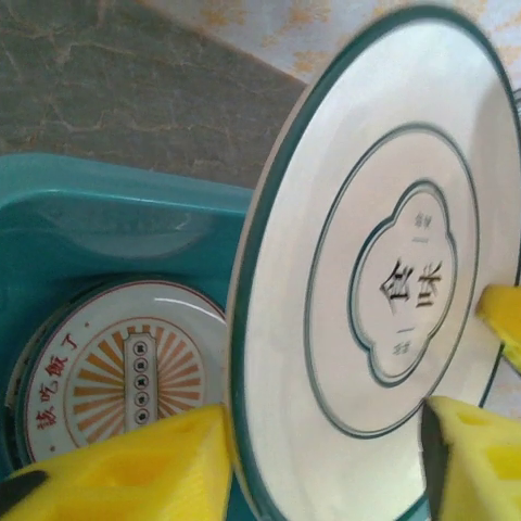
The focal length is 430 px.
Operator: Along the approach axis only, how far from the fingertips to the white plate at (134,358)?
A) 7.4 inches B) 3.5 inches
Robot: A
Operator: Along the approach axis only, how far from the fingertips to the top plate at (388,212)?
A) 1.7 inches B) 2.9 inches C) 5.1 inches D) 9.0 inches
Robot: B
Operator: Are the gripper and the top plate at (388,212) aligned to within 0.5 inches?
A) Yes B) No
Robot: B
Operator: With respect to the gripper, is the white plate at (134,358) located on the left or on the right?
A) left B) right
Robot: A
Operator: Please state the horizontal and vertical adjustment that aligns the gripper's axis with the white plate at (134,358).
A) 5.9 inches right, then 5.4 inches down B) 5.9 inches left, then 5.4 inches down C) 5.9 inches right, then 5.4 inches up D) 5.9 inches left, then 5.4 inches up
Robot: B
